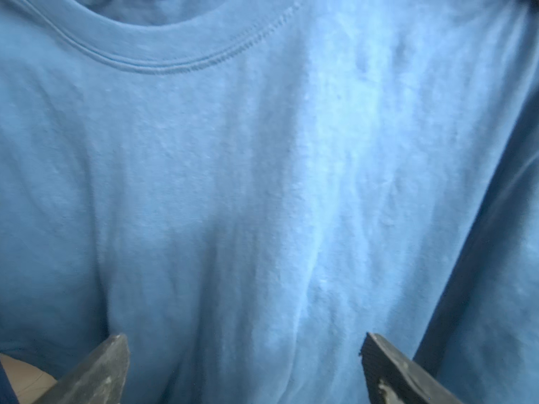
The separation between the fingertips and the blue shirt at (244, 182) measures 0.078 m.
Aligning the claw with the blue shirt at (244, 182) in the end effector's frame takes 0.001 m to the left and 0.041 m up.
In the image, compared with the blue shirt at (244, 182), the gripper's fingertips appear lower.
